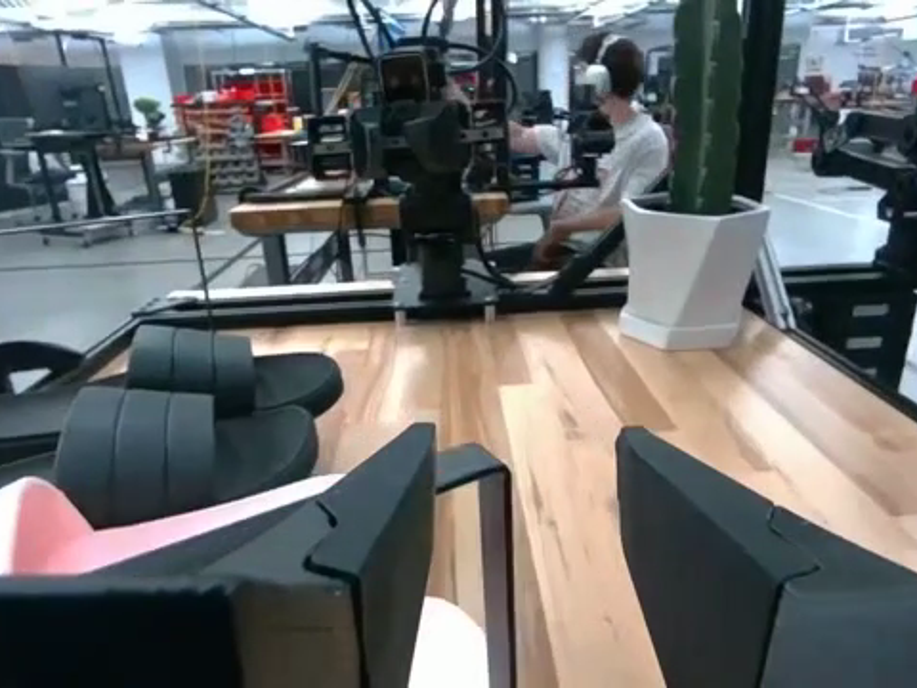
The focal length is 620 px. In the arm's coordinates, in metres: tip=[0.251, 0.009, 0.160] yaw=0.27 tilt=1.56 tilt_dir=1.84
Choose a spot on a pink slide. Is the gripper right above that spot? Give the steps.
Pink slide: pixel (18, 524)
Where the gripper would land: below the image
Gap right in the image ≈ -0.183 m
Gap up in the image ≈ 0.091 m
Image right, in the arm's axes = (cos(yaw), sin(yaw)) = (cos(0.27), sin(0.27)) = (0.964, 0.267)
Image up, in the arm's axes = (-sin(yaw), cos(yaw)) = (-0.267, 0.964)
Move = gap right × image right + gap up × image up = -0.183 × (0.964, 0.267) + 0.091 × (-0.267, 0.964) = (-0.201, 0.039) m
Goal = tip + move = (0.251, 0.009) + (-0.201, 0.039) = (0.050, 0.048) m
Length of the move = √((-0.201)² + 0.039²) = 0.205 m
Lined up (within 0.02 m)? 0.205 ≥ 0.02, so no
